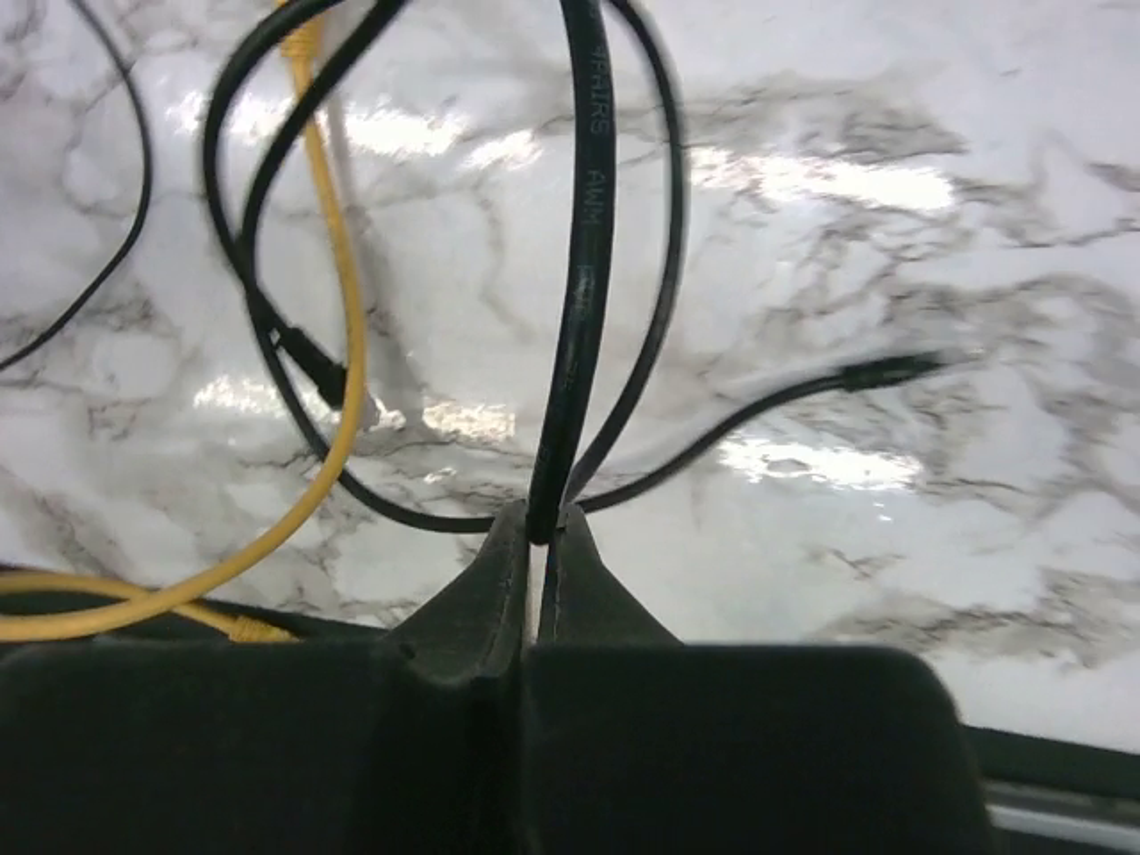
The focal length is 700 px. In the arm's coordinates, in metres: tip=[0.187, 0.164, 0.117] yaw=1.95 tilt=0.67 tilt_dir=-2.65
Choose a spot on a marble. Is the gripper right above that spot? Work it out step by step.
Marble: at (916, 170)
Where the gripper would land: (585, 424)
Offset right in the image ≈ 0.109 m
Offset up in the image ≈ 0.085 m
Image right, in the arm's axes = (cos(yaw), sin(yaw)) = (cos(1.95), sin(1.95)) = (-0.370, 0.929)
Image up, in the arm's axes = (-sin(yaw), cos(yaw)) = (-0.929, -0.370)
Move = offset right · image right + offset up · image up = 0.109 · (-0.370, 0.929) + 0.085 · (-0.929, -0.370) = (-0.119, 0.070) m
Target = tip + move = (0.187, 0.164) + (-0.119, 0.070) = (0.068, 0.234) m
Length of the move = √((-0.119)² + 0.070²) = 0.138 m
Lined up (within 0.02 m)? 0.138 ≥ 0.02, so no
